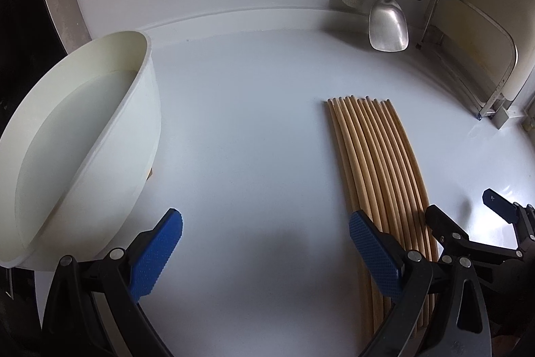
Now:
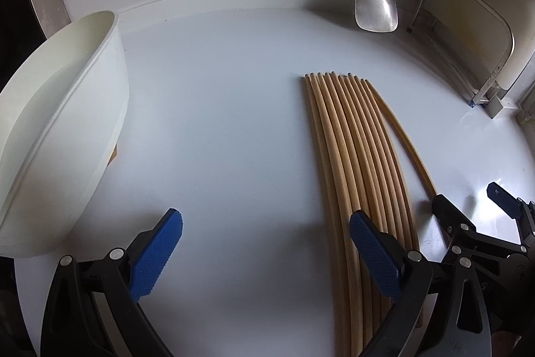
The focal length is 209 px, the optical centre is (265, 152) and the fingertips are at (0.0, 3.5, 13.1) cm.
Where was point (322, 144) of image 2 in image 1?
[346, 164]
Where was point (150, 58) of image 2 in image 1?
[176, 79]
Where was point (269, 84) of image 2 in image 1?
[295, 109]
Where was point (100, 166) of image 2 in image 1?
[139, 186]
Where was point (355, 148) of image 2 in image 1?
[374, 167]
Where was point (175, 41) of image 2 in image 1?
[200, 63]
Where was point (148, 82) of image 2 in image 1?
[178, 104]
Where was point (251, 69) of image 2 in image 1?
[277, 93]
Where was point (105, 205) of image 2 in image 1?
[142, 223]
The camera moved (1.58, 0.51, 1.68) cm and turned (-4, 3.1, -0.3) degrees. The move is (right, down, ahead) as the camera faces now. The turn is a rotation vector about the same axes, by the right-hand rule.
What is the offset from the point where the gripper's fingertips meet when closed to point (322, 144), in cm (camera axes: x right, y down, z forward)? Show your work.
Match in image 1: (346, 164)
Lens distortion: too large to triangulate
Estimated depth ~ 15.4 cm
Right of the camera = (x - centre x) * depth / focal length = (322 - 265) * 15.4 / 209 = 4.2 cm
Down from the camera = (y - centre y) * depth / focal length = (144 - 152) * 15.4 / 209 = -0.6 cm
Offset = (right, down, depth) - fingertips = (4.2, -0.6, 15.4) - (0.0, 3.5, 13.1) = (4.2, -4.1, 2.3) cm
If I closed now, would that point be between the fingertips? no
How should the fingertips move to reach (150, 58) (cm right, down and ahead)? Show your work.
Match in image 1: (176, 79)
Lens distortion: too large to triangulate
Estimated depth ~ 20.9 cm
Right of the camera ~ -14.1 cm
Down from the camera ~ -11.5 cm
Offset = (right, down, depth) - fingertips = (-14.1, -11.5, 20.9) - (0.0, 3.5, 13.1) = (-14.1, -15.0, 7.8) cm
If I closed now, would that point be between the fingertips? no
